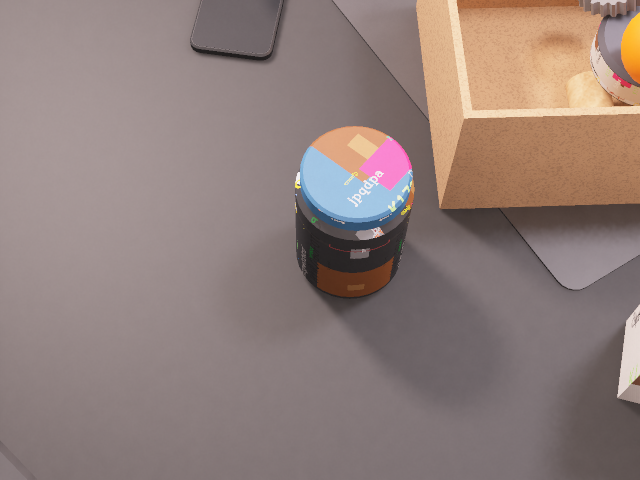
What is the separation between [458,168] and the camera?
2.149 ft

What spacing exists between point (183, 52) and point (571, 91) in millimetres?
317

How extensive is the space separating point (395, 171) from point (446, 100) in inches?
4.10

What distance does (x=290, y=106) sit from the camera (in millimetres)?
751

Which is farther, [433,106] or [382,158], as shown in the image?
[433,106]

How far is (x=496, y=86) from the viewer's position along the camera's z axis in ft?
2.483

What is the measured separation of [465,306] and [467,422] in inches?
3.39

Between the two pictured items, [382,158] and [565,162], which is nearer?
[382,158]

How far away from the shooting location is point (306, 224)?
60.1 centimetres

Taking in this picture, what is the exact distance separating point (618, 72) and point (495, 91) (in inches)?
4.08

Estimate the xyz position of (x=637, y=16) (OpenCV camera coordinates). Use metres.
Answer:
(0.221, -0.156, 0.646)

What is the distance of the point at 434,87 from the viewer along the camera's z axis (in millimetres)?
714

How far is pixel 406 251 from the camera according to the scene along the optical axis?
0.692 metres

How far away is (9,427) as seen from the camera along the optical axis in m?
0.626

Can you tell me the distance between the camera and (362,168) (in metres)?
0.587

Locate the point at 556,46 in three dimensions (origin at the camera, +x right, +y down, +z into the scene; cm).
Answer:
(19.8, -16.2, 77.7)

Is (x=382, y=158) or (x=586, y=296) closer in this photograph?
(x=382, y=158)
